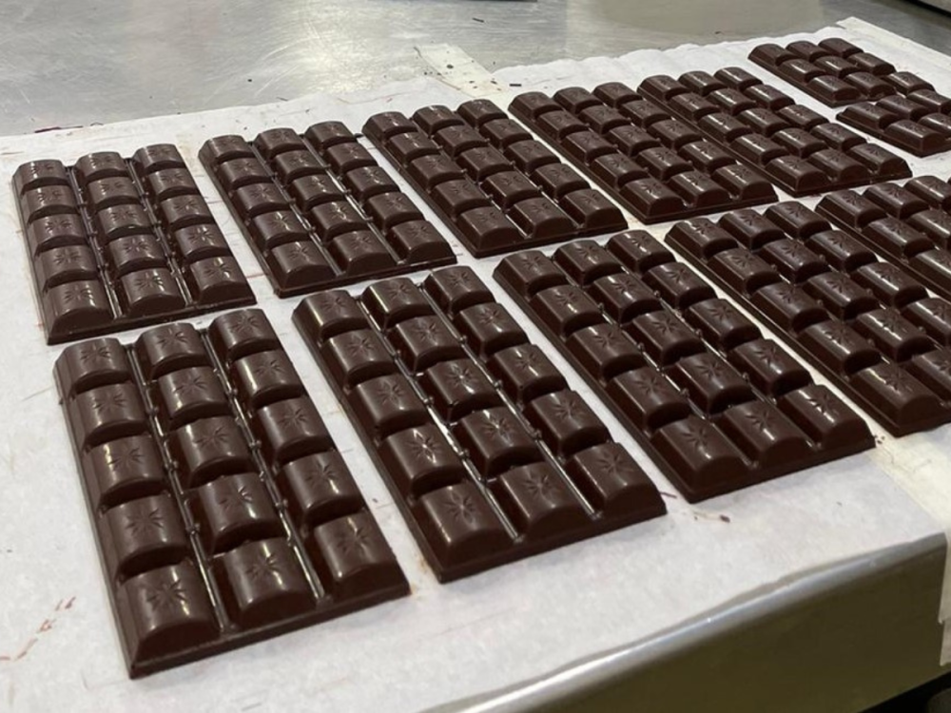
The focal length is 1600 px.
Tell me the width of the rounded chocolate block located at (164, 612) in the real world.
23mm
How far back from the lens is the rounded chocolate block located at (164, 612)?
392mm
